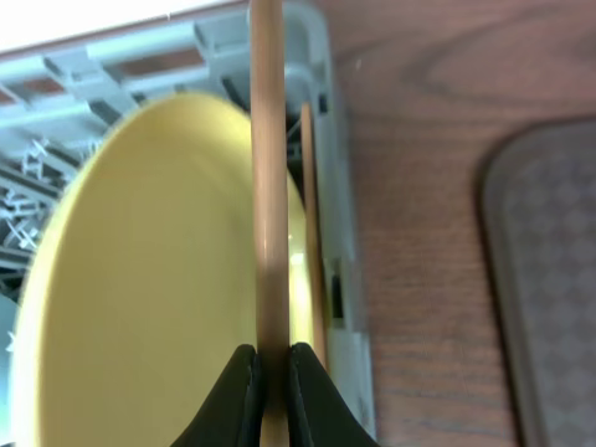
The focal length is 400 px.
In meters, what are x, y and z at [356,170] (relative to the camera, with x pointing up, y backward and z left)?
(0.036, -0.282, -0.040)

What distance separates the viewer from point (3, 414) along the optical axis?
0.20 m

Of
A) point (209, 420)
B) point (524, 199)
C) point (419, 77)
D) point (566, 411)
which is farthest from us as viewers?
point (419, 77)

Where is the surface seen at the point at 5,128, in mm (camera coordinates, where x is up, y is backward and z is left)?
(68, -270, 209)

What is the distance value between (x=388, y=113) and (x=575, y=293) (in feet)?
0.52

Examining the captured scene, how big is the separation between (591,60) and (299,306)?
0.25 m

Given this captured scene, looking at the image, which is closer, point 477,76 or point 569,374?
point 569,374

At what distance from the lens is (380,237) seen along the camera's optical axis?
0.878 feet

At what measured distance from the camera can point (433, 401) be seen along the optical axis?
0.782 ft

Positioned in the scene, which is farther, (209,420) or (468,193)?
(468,193)

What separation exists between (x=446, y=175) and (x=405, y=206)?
33 millimetres

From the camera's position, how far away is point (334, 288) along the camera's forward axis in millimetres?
190

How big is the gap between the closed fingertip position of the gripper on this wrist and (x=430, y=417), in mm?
182

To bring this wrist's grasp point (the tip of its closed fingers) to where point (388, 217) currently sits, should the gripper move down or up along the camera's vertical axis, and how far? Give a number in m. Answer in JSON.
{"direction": "up", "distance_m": 0.038}

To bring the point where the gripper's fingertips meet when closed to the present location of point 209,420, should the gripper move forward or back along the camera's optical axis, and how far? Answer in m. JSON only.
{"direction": "back", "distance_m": 0.033}

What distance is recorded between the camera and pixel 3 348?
21.0cm

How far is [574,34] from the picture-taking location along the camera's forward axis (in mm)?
281

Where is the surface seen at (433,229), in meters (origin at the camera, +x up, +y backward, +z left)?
(-0.004, -0.263, -0.086)

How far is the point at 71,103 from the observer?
0.26m

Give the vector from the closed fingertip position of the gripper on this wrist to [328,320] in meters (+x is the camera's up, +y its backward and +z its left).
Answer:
(-0.013, -0.100, -0.023)

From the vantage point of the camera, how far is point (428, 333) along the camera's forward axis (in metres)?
0.25

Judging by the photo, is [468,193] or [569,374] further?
[468,193]

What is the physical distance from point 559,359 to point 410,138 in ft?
0.52

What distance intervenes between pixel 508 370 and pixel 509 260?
63mm

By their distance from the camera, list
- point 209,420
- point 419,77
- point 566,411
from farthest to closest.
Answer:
point 419,77
point 566,411
point 209,420

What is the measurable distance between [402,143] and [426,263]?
0.274ft

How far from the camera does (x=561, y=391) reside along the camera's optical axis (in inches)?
9.03
